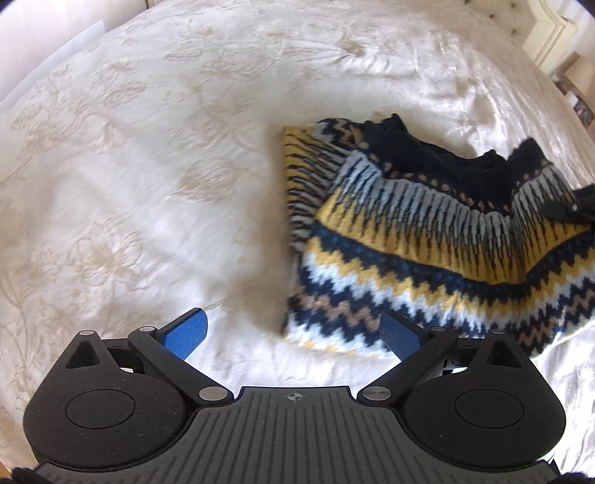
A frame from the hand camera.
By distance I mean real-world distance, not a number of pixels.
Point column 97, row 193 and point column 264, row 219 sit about sixteen centimetres from each other.
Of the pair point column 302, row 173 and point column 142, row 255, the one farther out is point column 302, row 173.
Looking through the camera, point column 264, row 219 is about twenty-three centimetres away.
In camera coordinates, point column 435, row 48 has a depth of forty-nine centimetres.
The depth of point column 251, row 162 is twenty-five centimetres.
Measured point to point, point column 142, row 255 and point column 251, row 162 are thirteen centimetres apart.
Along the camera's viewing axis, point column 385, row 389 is six centimetres out.
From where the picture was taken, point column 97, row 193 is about twenty centimetres away.
